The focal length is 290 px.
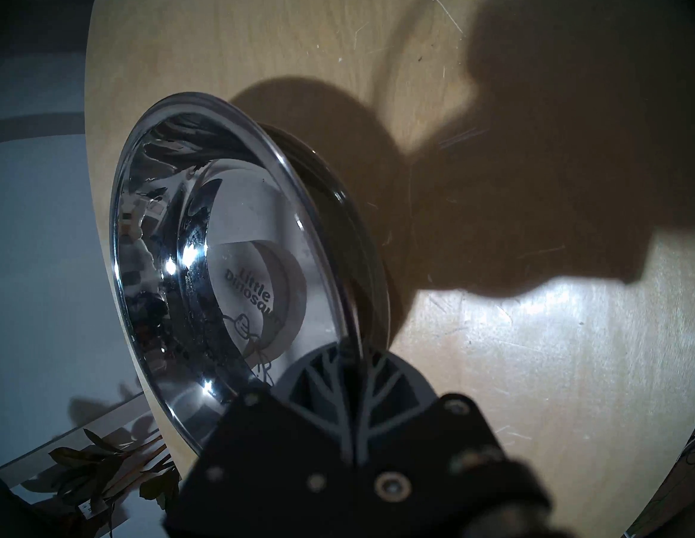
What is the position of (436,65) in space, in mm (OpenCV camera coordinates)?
(40, -91, 118)

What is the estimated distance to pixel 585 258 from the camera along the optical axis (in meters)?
0.11

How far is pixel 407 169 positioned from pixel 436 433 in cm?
11.5

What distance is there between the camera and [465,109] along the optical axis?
11.8 cm

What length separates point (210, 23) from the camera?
174 mm

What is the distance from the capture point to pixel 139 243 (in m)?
0.19

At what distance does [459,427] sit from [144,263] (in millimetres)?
221

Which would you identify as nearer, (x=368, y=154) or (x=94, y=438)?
(x=368, y=154)

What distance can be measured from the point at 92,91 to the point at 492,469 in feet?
1.64

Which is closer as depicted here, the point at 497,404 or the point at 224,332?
the point at 497,404

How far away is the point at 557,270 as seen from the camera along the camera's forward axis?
11.7 cm

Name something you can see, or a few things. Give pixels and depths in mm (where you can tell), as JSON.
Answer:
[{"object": "shiny steel deep plate", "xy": [241, 281]}, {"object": "flatter plate", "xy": [347, 211], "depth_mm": 122}]

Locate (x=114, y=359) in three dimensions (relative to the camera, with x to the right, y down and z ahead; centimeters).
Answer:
(-116.4, 45.6, 130.1)

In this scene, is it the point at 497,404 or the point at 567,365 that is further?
the point at 497,404

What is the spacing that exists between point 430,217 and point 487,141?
0.137 feet

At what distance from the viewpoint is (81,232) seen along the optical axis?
102.0cm

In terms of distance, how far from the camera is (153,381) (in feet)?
0.67

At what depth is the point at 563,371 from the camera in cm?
12.5
